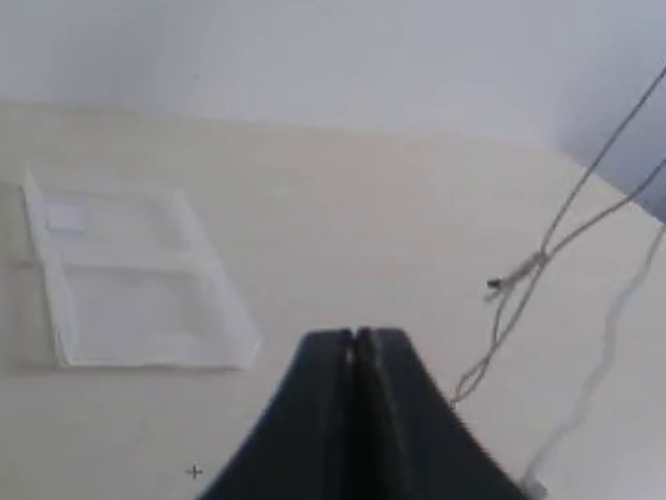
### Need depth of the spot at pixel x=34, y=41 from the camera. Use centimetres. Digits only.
68.6

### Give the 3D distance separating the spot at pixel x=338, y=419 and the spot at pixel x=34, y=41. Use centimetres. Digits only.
65.9

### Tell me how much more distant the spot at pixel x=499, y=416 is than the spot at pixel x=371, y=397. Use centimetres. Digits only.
49.8

